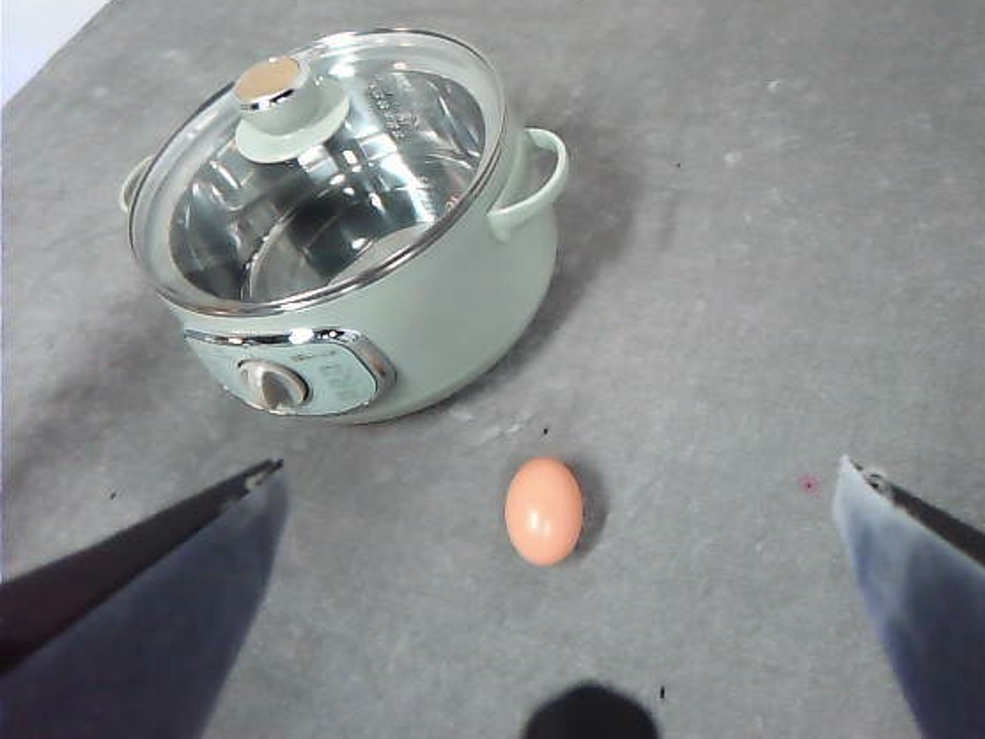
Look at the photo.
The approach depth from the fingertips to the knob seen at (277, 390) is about 0.287 m.
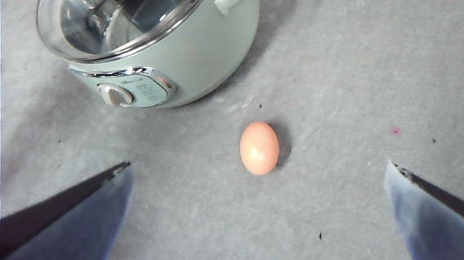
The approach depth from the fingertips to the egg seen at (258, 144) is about 0.227 m.
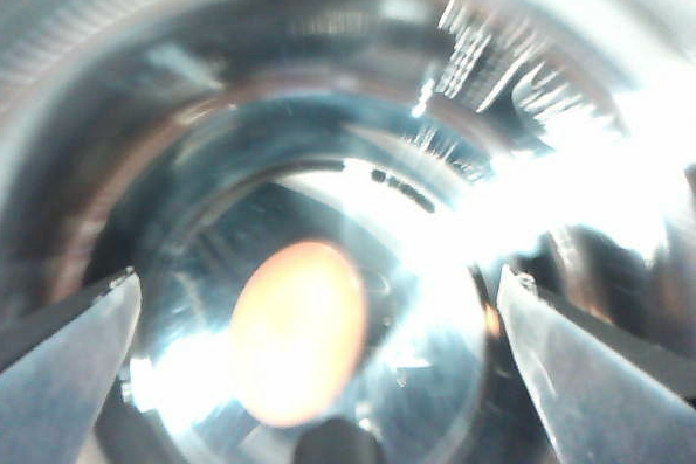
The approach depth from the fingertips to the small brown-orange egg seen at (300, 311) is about 0.045 m.
